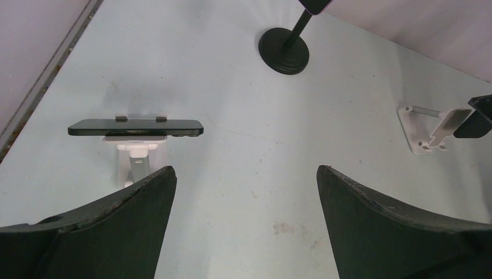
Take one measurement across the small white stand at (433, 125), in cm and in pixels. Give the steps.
True size ≈ 8.2 cm
Edge pixels: (432, 149), (434, 110)
Apparent size = √((434 − 432)² + (149 − 110)²) = 39 px
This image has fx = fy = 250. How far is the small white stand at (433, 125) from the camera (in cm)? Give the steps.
Distance from the camera = focal length × true size ÷ apparent size = 250 × 8.2 ÷ 39 = 52.6 cm
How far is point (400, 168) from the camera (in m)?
0.517
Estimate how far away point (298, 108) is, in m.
0.492
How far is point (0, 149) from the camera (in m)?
0.335
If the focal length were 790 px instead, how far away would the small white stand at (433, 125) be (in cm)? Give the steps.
Distance from the camera = focal length × true size ÷ apparent size = 790 × 8.2 ÷ 39 = 166.1 cm
